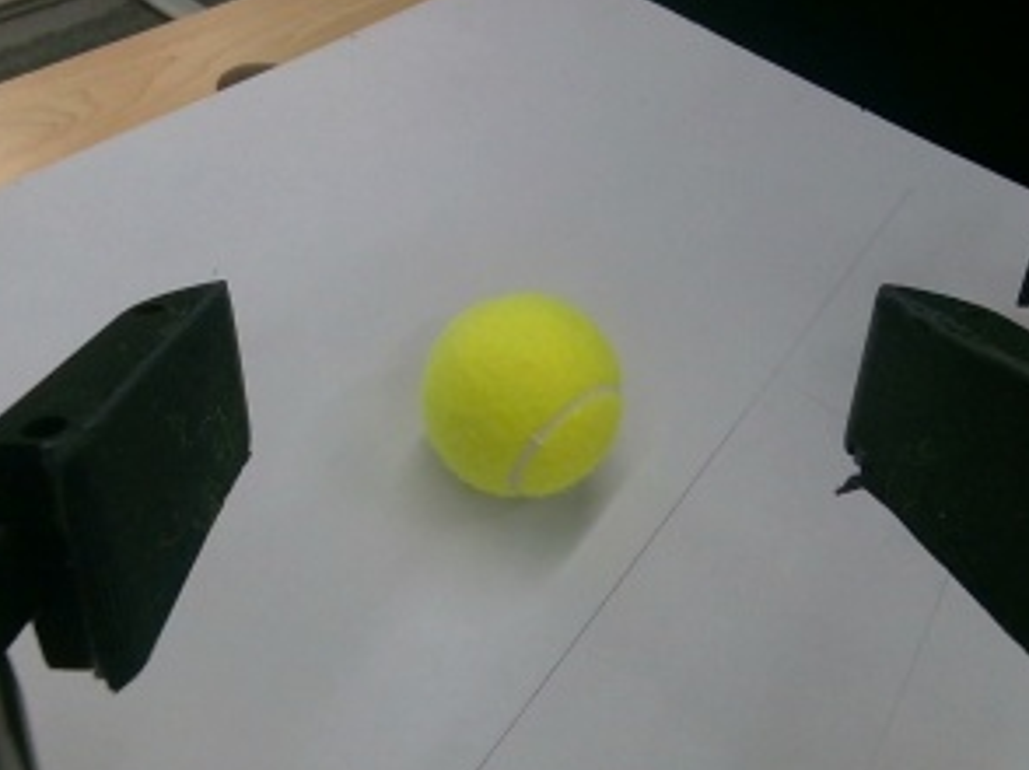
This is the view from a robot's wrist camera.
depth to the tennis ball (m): 0.22
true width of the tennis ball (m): 0.06
